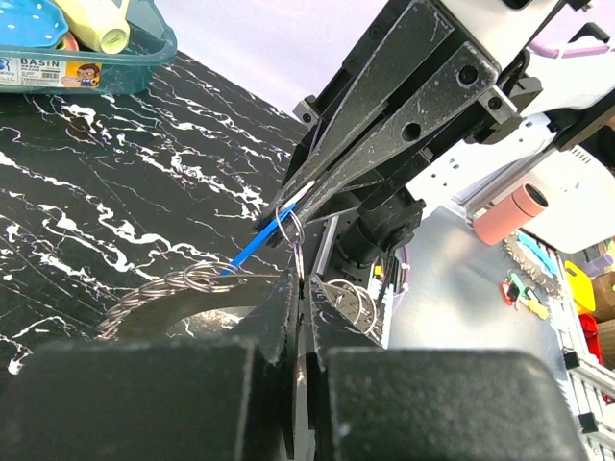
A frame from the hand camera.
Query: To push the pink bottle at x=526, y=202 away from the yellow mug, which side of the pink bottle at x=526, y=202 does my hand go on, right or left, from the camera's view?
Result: left
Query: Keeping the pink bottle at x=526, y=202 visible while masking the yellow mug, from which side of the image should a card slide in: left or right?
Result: left
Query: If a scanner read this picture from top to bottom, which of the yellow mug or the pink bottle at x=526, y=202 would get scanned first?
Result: the yellow mug
